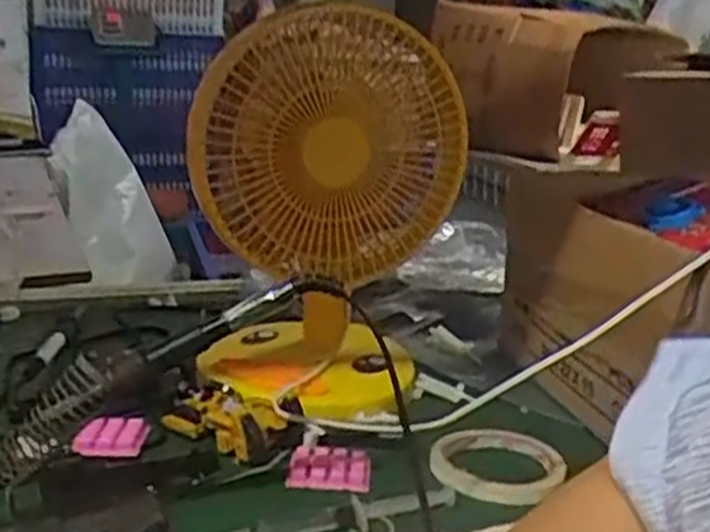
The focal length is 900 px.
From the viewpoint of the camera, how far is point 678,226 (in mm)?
765

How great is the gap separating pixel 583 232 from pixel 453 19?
3.740ft

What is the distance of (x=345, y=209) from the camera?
0.695 metres

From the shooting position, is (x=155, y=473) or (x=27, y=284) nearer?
(x=155, y=473)

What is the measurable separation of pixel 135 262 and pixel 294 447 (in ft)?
6.215

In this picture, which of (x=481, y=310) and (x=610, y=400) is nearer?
(x=610, y=400)

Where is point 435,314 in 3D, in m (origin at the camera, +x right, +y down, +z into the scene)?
(0.083, 0.050, 0.930)

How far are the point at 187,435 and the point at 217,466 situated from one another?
0.052 meters

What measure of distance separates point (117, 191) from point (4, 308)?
1318 millimetres

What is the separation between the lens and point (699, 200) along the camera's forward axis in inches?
31.54

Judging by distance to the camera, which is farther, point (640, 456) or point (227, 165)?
point (227, 165)

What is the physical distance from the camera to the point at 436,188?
0.733 m

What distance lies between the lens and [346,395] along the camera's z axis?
0.750m

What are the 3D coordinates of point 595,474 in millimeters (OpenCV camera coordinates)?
(111, 97, 416)

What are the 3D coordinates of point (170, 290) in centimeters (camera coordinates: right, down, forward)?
(-20.6, 2.8, 101.0)

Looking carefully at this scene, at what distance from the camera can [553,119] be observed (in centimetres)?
191.3

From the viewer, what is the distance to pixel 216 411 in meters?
0.709

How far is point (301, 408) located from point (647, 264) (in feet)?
0.988

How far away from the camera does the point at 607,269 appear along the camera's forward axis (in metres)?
0.745

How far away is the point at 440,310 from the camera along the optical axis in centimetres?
93.6

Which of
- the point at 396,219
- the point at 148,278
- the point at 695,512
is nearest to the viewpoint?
the point at 695,512

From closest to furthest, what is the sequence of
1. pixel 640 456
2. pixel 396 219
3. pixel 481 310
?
pixel 640 456 → pixel 396 219 → pixel 481 310

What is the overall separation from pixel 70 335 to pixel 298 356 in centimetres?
23.9
